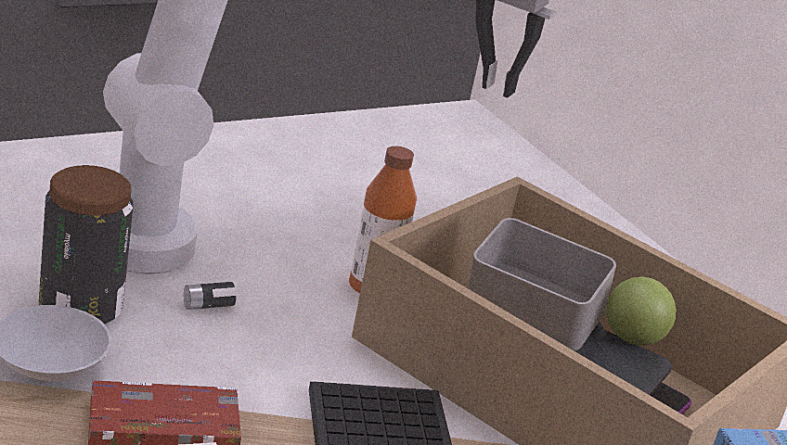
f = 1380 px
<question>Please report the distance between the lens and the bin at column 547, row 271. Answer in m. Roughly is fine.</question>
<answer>1.5 m</answer>
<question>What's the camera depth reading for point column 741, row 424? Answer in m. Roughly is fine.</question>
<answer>1.3 m</answer>
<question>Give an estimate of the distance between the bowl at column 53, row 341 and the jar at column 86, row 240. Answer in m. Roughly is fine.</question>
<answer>0.1 m</answer>
